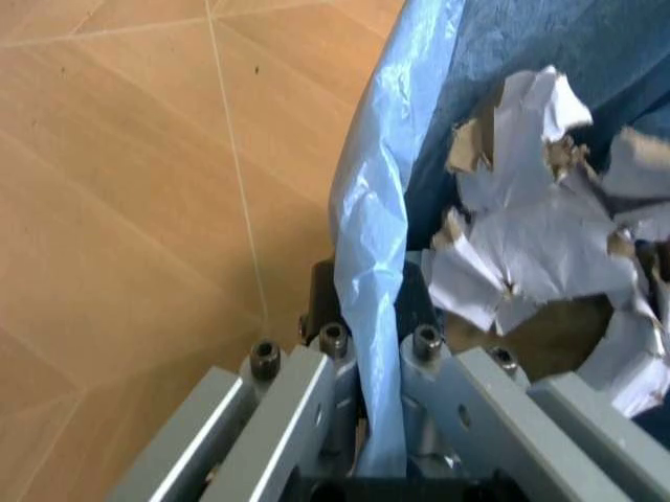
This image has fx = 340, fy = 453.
* **estimated 3D distance, point column 210, row 183 to point column 194, row 354:** 17.3 centimeters.
* **distance camera to point column 194, row 354:** 40.0 centimeters.
* **point column 345, row 109 distance from viewpoint:** 53.9 centimeters.
